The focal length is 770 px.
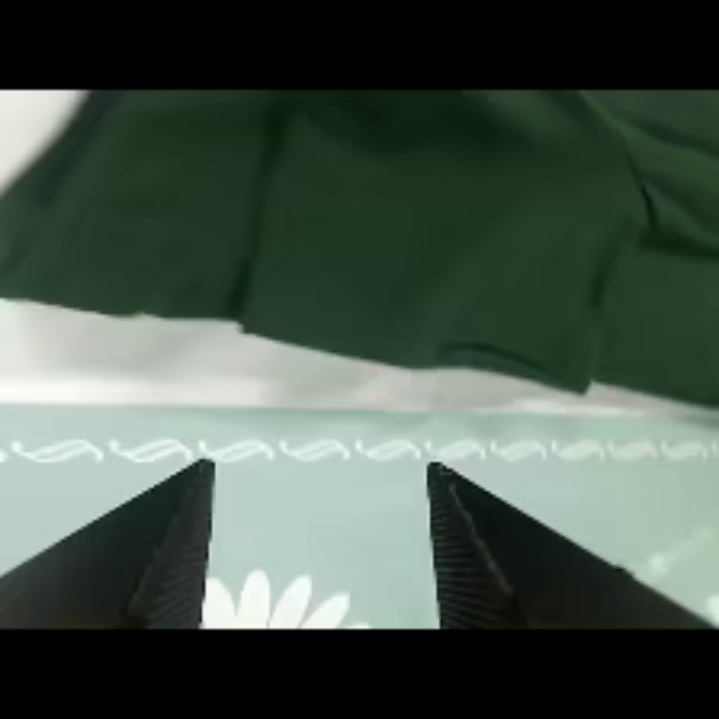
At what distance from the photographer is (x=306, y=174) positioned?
305 mm

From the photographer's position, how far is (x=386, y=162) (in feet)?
1.035

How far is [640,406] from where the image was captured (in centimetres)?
38.6

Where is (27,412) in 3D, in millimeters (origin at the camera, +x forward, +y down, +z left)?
(286, 15, 114)

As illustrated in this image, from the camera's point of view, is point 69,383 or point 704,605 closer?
point 69,383

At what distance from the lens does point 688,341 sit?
0.390m

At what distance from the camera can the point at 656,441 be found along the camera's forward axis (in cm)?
39.2

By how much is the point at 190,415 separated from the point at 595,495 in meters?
0.206

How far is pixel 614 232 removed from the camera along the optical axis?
0.359 meters

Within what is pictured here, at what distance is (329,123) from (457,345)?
11.0 centimetres

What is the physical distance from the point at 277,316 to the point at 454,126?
10.9 centimetres

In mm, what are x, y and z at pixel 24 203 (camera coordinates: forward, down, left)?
(274, -60, 111)

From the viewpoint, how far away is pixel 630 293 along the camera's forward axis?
373 millimetres

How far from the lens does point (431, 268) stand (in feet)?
1.077

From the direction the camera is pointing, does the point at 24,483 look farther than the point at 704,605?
No

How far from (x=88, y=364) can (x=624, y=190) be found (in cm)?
25.0

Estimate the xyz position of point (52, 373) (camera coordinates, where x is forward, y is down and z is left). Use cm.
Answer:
(28.8, 0.1, 10.5)

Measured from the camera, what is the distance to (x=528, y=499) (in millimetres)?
369

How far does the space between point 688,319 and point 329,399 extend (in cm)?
19.4

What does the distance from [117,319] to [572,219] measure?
8.08 inches
